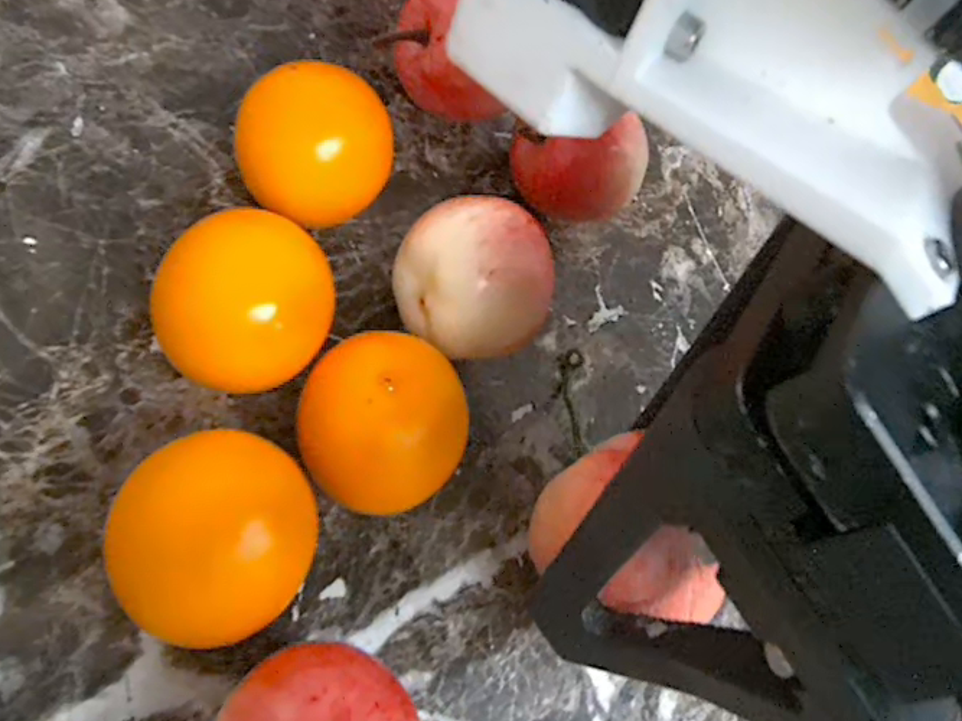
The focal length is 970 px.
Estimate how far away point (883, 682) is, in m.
0.143
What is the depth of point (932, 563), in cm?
12.4
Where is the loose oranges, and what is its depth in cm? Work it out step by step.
Position in the image: (247, 300)
Endpoints: (149, 302), (335, 302)
Span in pixels = 335 − 149 = 186 px
Actual span ≈ 3.3 cm
Distance from the camera = focal length × actual span ÷ span in pixels = 970 × 3.3 ÷ 186 = 17.2 cm
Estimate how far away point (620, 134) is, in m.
0.246
